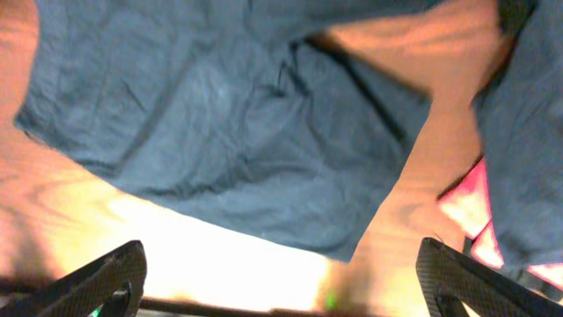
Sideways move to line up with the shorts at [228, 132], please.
Left: 6.7 cm.

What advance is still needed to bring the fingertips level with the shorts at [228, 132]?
27.4 cm.

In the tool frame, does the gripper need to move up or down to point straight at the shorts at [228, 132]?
Down.

